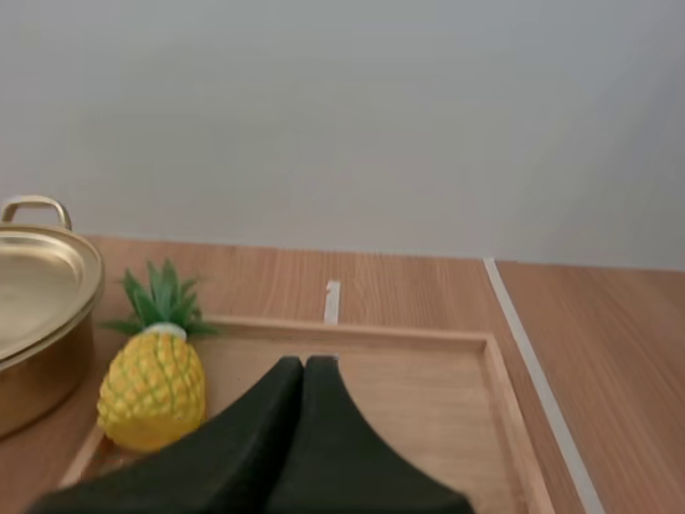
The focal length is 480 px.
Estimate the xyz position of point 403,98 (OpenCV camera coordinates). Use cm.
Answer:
(5.6, -14.4, 43.0)

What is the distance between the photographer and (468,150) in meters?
0.454

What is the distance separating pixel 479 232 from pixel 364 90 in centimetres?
19.1

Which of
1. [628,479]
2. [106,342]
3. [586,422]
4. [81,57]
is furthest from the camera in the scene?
[81,57]

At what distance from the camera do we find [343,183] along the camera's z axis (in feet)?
1.564

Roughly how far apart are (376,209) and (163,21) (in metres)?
0.254

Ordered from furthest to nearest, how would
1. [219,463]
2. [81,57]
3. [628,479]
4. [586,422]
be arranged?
[81,57]
[586,422]
[628,479]
[219,463]

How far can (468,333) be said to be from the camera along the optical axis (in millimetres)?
375

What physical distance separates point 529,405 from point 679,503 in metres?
0.100

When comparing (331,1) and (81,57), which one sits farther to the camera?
(81,57)

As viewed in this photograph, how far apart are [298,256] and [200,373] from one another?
22.8 centimetres

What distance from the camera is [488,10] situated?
389 mm

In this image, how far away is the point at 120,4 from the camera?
15.72 inches

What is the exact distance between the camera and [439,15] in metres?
0.393

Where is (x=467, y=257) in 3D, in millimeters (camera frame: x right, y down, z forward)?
(135, 1, 516)

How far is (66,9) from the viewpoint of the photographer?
1.325ft

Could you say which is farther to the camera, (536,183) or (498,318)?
(536,183)

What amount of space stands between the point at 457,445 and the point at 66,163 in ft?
1.447

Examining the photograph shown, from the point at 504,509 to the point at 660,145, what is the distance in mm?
374

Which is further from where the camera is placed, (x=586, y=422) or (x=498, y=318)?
(x=498, y=318)

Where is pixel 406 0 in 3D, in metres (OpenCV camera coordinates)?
(0.053, -0.212, 0.388)

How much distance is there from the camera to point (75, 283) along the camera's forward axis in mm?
337

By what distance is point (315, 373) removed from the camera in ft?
0.356
